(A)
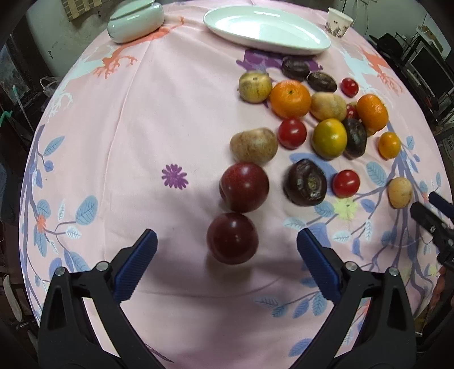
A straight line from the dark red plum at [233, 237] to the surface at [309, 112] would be 16.6 centimeters long.
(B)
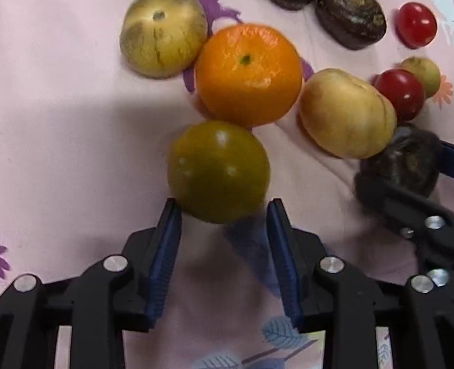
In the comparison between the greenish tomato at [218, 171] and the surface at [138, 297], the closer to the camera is the surface at [138, 297].
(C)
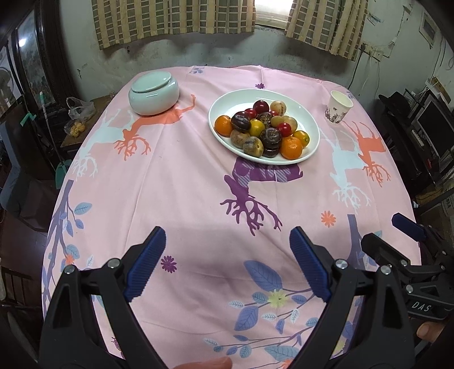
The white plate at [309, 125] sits 38.2 centimeters from the camera.
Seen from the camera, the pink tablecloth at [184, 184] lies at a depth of 30.6 centimeters.
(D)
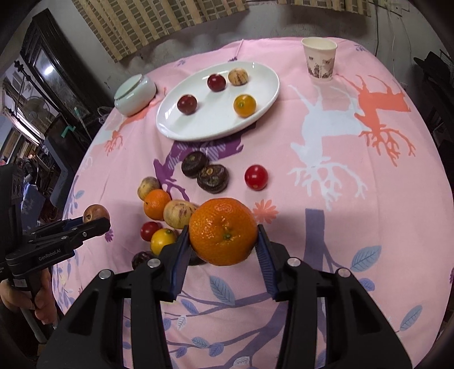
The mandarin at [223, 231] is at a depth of 9.7 centimeters.
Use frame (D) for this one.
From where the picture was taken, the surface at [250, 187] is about 22.0 centimeters away.
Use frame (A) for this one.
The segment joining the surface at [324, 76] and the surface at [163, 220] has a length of 26.9 centimeters.
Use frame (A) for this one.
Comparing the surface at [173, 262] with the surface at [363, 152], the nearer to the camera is the surface at [173, 262].
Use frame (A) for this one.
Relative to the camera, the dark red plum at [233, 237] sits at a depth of 11.2 centimeters.
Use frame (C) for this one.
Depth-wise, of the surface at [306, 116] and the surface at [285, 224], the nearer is the surface at [285, 224].
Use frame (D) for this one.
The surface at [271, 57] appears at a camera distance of 34.2 centimeters.
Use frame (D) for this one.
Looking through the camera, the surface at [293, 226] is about 18.9 centimeters away.
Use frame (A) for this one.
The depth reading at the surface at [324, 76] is 18.6 centimeters.
